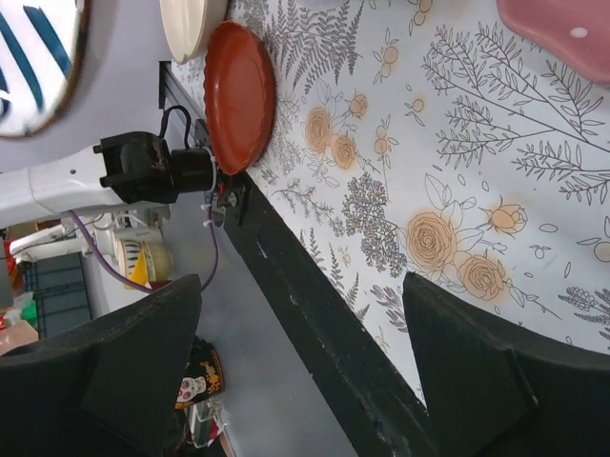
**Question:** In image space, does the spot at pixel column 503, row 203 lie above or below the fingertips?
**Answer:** Above.

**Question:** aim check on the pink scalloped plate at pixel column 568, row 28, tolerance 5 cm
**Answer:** no

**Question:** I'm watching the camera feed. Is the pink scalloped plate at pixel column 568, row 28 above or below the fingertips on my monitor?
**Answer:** Above.

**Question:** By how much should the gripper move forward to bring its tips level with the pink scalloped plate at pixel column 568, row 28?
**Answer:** 8.2 cm forward.

